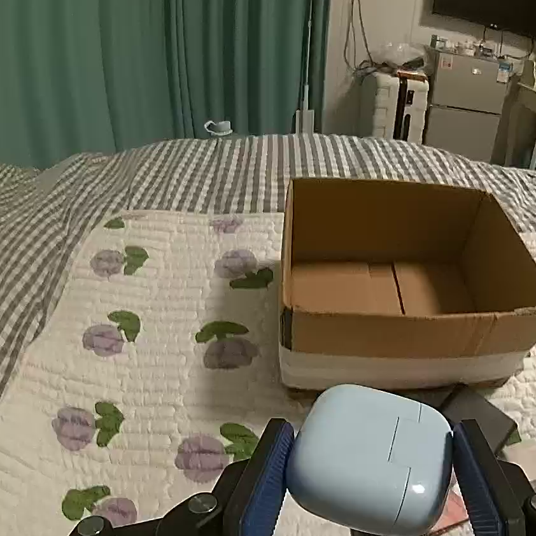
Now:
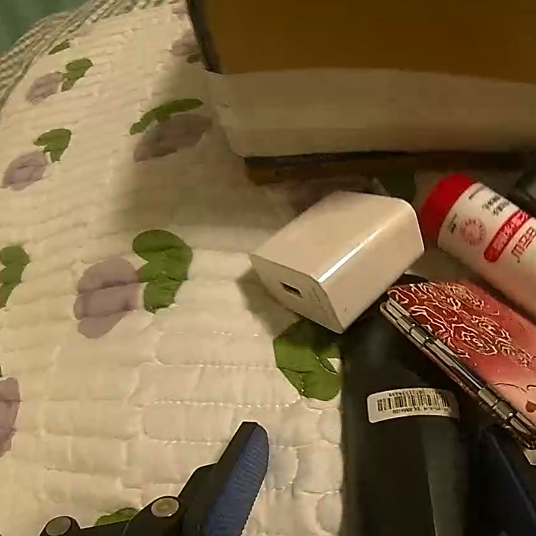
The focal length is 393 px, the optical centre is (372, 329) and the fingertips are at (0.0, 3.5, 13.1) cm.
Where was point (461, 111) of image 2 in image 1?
[412, 372]
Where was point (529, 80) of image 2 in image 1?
[448, 356]
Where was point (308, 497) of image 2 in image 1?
out of view
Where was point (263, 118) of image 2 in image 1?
[306, 372]
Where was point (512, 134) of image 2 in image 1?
[440, 379]
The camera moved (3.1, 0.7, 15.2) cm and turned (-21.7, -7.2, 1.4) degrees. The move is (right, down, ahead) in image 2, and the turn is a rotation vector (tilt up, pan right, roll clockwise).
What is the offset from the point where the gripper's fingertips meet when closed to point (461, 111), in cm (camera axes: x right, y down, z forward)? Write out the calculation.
Match in image 1: (412, 372)
Lens distortion: too large to triangulate
Estimated depth ≈ 14.0 cm
Right of the camera ≈ 3.7 cm
Down from the camera ≈ -9.0 cm
From the fingertips = (right, down, depth) - fingertips = (3.7, -9.0, 14.0) - (0.0, 3.5, 13.1) = (3.7, -12.5, 0.9) cm
Would the fingertips close on that exact spot? no
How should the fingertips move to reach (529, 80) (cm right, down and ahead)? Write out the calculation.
Match in image 1: (448, 356)
Lens distortion: too large to triangulate
Estimated depth ≈ 12.3 cm
Right of the camera ≈ 6.2 cm
Down from the camera ≈ -9.8 cm
From the fingertips = (right, down, depth) - fingertips = (6.2, -9.8, 12.3) - (0.0, 3.5, 13.1) = (6.2, -13.3, -0.8) cm
Would the fingertips close on that exact spot? no
